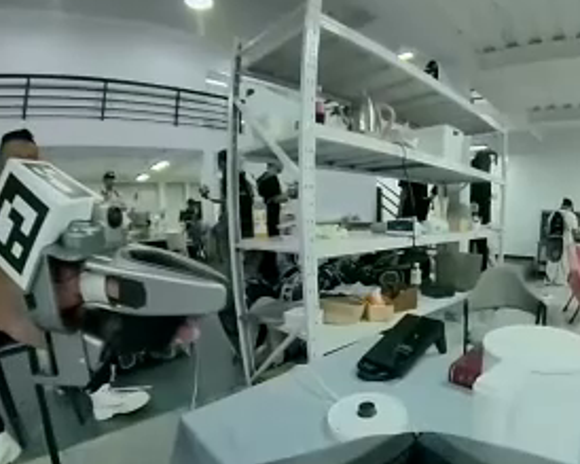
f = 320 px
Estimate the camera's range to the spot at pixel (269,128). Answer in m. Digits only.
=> 1.45
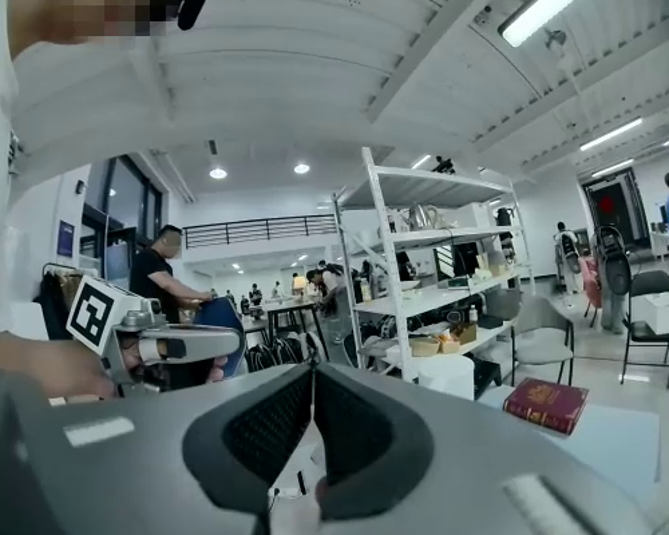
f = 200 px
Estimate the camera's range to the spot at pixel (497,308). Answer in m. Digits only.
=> 1.62
